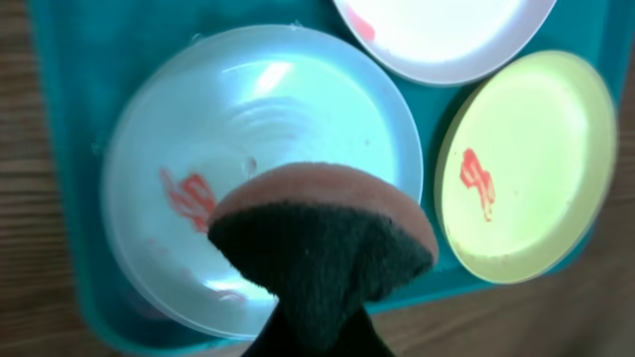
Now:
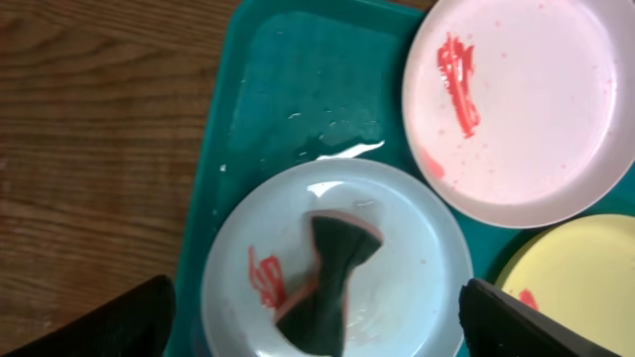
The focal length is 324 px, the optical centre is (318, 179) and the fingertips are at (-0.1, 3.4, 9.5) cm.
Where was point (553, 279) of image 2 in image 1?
[490, 132]
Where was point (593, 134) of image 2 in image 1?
out of view
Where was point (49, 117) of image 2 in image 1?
out of view
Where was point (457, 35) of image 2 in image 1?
out of view
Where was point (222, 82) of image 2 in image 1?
out of view
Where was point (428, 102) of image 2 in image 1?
out of view
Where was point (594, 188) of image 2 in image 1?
[526, 27]
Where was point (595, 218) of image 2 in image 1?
[528, 60]
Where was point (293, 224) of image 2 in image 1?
[210, 128]
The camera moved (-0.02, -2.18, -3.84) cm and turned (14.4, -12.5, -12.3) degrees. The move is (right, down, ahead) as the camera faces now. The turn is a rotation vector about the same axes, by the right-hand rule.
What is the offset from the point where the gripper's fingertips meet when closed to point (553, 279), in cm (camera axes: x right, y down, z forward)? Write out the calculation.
Same point in image 1: (490, 132)
Lens distortion: small
Without the rotation = (490, 132) rotated by (-14.4, 12.5, 12.3) degrees = (595, 266)
Parallax in x = 595 − 553 = 42 px
Pixels from centre = 595 − 318 = 277 px
Depth = (focal length × move right − pixels from centre × move ahead) ÷ parallax = (324 × (-0.02) − 277 × (-3.84)) ÷ 42 = (-6.48 − (-1063.68)) ÷ 42 = 1057.2 ÷ 42 = 25.2 cm
Right of the camera ≈ 18.5 cm
Down from the camera ≈ 7.9 cm
From the fingertips = (right, down, depth) − fingertips = (18.5, 7.9, 25.2) − (-0.1, 3.4, 9.5) = (18.6, 4.5, 15.7) cm
Between the fingers? no
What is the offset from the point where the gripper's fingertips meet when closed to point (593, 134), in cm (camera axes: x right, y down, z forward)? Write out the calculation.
Same point in image 1: out of view, so can't triangulate
Estimated depth ≈ 24.4 cm
Right of the camera ≈ 21.1 cm
Down from the camera ≈ -3.5 cm
From the fingertips = (right, down, depth) − fingertips = (21.1, -3.5, 24.4) − (-0.1, 3.4, 9.5) = (21.2, -6.9, 14.9) cm
Between the fingers? no
